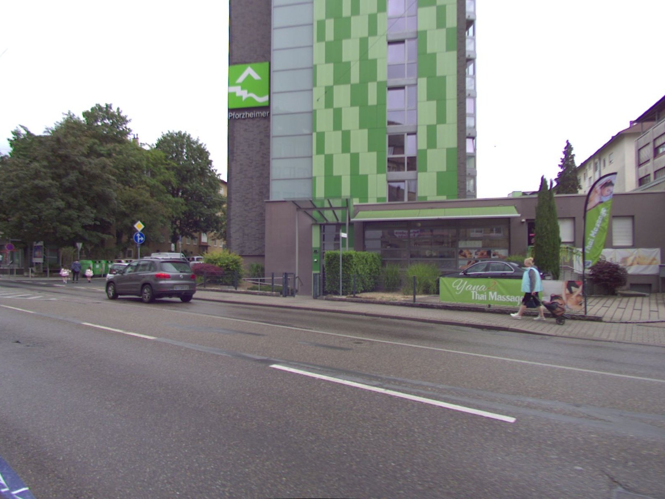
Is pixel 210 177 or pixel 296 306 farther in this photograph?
pixel 210 177

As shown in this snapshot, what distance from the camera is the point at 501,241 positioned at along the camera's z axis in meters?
22.4

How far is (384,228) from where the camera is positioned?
23.6 metres

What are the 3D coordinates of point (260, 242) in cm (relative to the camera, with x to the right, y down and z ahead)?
(-467, -44, 2682)

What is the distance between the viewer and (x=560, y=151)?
200 feet

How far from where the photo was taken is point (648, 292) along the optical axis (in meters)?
17.8

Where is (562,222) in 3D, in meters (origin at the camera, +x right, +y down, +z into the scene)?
(10.30, -1.19, 19.02)

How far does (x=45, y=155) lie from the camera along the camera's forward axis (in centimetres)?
3880

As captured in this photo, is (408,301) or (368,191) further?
(368,191)

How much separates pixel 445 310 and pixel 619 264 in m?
7.87

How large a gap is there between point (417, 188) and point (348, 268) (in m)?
8.15

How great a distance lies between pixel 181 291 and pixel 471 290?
968cm

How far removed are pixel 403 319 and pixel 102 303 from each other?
1170 centimetres

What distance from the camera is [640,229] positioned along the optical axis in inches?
710

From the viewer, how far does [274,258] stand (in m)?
24.5

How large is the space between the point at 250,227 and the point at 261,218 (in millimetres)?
873

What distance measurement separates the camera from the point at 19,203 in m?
33.6

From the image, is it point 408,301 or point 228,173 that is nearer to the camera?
point 408,301

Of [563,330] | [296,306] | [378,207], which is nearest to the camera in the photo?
[563,330]

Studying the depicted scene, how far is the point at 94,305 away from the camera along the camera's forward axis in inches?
581

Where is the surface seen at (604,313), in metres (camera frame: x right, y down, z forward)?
(7.67, 1.76, 12.05)

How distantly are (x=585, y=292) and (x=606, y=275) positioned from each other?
20.1ft

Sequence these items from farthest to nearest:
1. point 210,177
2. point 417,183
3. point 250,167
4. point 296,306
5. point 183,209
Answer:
point 210,177 > point 183,209 > point 250,167 > point 417,183 > point 296,306
